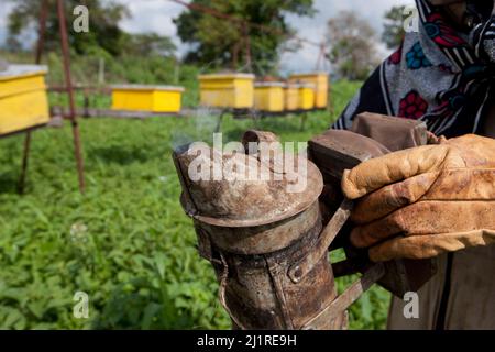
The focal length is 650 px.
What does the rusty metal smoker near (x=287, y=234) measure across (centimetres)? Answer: Width-wise, the rusty metal smoker near (x=287, y=234) comes in at 22.2 centimetres.
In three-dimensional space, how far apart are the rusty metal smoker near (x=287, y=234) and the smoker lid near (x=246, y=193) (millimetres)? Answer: The rusty metal smoker near (x=287, y=234) and the smoker lid near (x=246, y=193) sit about 56 millimetres from each other.
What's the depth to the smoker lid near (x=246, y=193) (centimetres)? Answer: Measured from the camera, the smoker lid near (x=246, y=193) is 53.6 centimetres away.
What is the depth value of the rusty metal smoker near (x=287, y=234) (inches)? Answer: The rusty metal smoker near (x=287, y=234) appears at a camera distance of 22.1 inches.
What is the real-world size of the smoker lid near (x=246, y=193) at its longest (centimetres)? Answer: The object referred to as the smoker lid near (x=246, y=193) is roughly 11.4 centimetres long.
